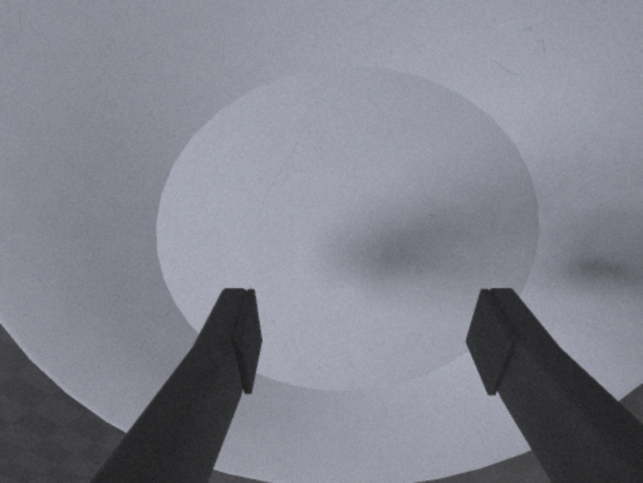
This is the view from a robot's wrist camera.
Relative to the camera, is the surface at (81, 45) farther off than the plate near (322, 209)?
no
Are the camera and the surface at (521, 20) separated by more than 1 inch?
yes
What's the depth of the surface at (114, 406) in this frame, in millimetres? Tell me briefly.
The camera is separated from the surface at (114, 406) by 132 millimetres.
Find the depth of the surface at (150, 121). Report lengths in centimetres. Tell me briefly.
The surface at (150, 121) lies at roughly 9.0 centimetres from the camera.
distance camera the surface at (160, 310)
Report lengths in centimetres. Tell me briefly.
The surface at (160, 310) is at a depth of 12.4 centimetres.
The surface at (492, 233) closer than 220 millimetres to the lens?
yes
